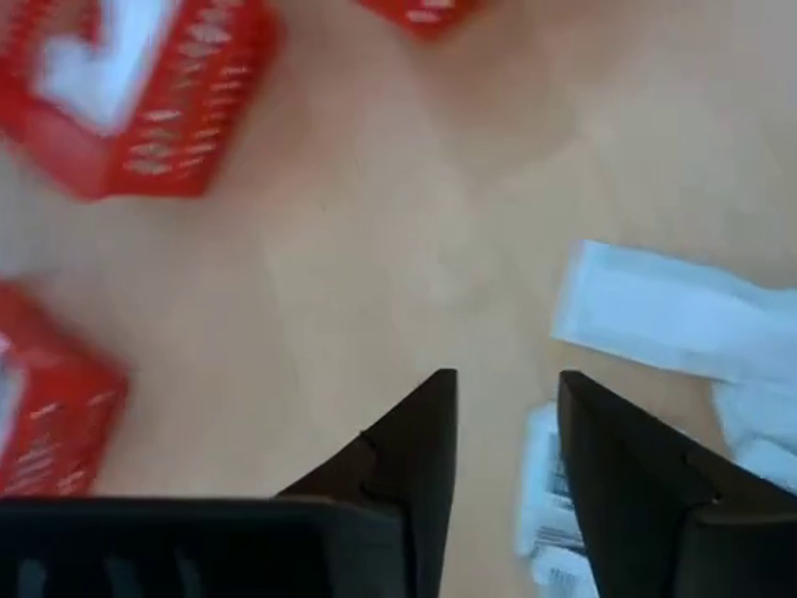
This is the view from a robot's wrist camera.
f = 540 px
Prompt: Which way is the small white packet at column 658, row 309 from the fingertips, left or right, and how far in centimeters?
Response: right: 6.2 centimeters

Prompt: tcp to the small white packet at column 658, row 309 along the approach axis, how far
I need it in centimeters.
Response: 7.4 centimeters

